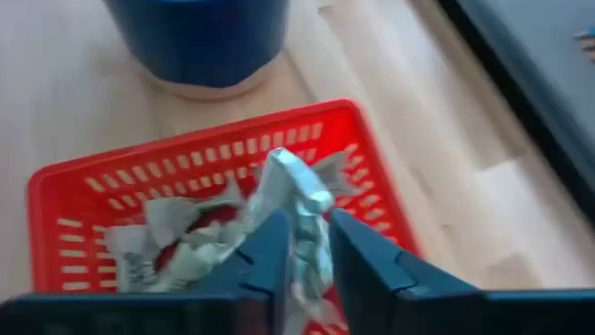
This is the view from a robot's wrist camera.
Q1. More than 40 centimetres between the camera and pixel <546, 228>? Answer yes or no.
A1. No

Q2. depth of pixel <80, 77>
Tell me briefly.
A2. From the lens, pixel <80, 77> is about 21.4 centimetres away.

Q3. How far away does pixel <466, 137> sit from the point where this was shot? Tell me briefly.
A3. Pixel <466, 137> has a depth from the camera of 23.5 centimetres.

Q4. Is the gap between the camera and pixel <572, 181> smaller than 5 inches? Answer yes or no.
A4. No

